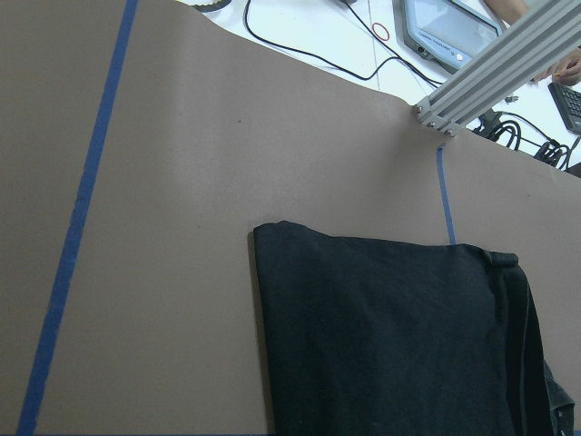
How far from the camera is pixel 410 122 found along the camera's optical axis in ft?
1.823

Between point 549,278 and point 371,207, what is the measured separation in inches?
11.73

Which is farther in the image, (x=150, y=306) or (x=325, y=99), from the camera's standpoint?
(x=325, y=99)

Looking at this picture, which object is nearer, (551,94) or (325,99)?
(325,99)

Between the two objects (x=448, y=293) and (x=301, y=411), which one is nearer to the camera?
(x=301, y=411)

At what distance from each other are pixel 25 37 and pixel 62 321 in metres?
0.239

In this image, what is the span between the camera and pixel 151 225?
0.338m

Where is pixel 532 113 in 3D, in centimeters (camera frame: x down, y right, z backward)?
(-24.7, 56.0, -97.7)

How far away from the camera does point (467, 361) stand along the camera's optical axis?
42.9cm

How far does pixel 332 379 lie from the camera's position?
347 mm

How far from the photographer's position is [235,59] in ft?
1.481

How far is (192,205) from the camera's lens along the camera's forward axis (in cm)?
36.2

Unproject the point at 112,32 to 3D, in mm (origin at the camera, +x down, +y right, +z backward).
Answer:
(-175, -166, -391)

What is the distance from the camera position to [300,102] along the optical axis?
474 millimetres

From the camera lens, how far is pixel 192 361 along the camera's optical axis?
313mm

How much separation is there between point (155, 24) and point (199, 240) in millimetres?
229

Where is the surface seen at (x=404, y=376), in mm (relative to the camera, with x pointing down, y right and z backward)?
(142, 103, -383)

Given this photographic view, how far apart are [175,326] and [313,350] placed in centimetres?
11.5

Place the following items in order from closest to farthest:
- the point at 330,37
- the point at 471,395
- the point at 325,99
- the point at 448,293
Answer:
the point at 471,395, the point at 448,293, the point at 325,99, the point at 330,37

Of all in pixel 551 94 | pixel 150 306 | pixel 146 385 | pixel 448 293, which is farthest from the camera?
pixel 551 94

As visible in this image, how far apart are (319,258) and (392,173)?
0.564ft

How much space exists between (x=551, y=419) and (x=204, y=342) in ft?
1.244

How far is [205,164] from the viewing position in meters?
0.384
